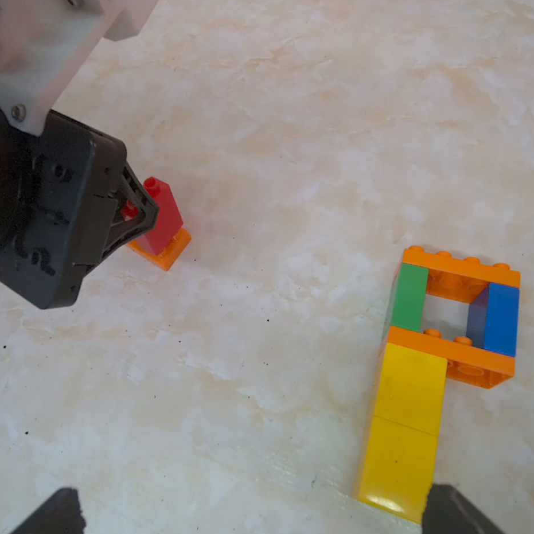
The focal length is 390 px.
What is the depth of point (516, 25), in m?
0.34
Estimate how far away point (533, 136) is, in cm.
29.5
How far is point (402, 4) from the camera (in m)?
0.38
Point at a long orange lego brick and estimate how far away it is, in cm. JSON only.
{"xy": [459, 278], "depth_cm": 23.0}
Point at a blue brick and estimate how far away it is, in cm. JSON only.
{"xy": [493, 311], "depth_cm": 21.4}
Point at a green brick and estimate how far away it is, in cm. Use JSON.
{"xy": [409, 287], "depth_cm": 22.8}
